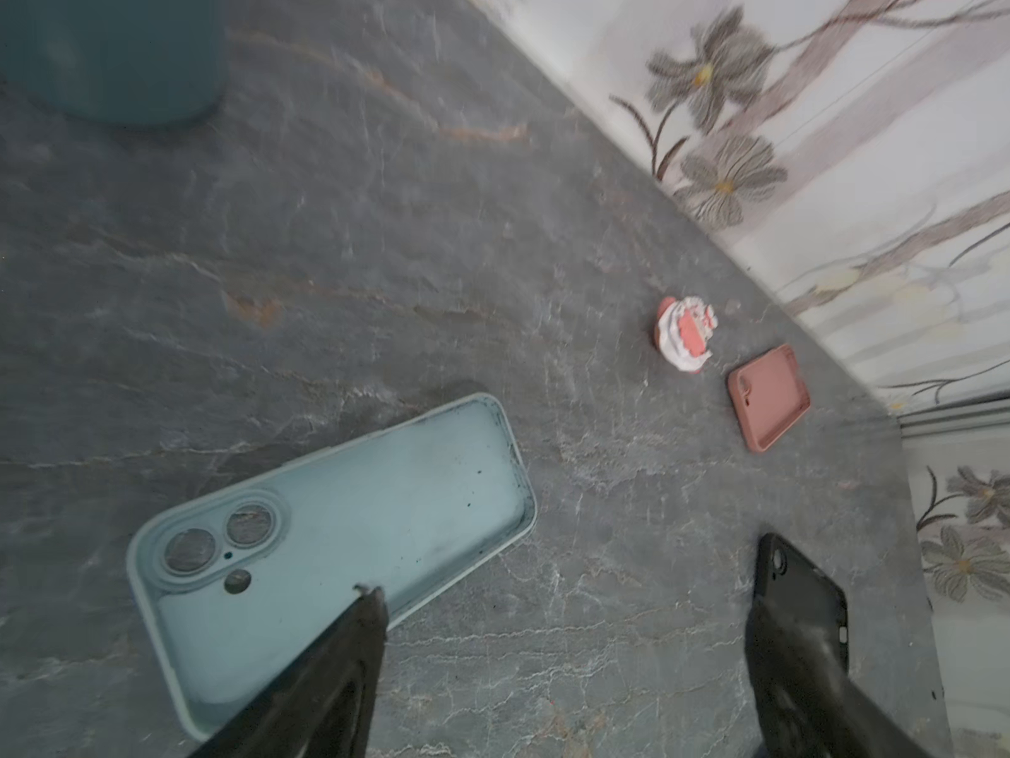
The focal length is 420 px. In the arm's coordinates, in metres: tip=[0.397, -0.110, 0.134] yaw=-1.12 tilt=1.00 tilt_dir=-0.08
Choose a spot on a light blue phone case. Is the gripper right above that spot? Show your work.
Light blue phone case: pixel (352, 518)
Going straight down, the gripper lands at: (384, 580)
Error right in the image ~ -0.016 m
Error up in the image ~ 0.024 m
Image right, in the arm's axes = (cos(yaw), sin(yaw)) = (cos(-1.12), sin(-1.12)) = (0.436, -0.900)
Image up, in the arm's axes = (-sin(yaw), cos(yaw)) = (0.900, 0.436)
Move = error right * image right + error up * image up = -0.016 * (0.436, -0.900) + 0.024 * (0.900, 0.436) = (0.015, 0.025) m
Goal = tip + move = (0.397, -0.110) + (0.015, 0.025) = (0.412, -0.085) m
Distance to move = sqrt(0.015**2 + 0.025**2) = 0.029 m
Lined up (within 0.02 m)? 0.029 >= 0.02, so no
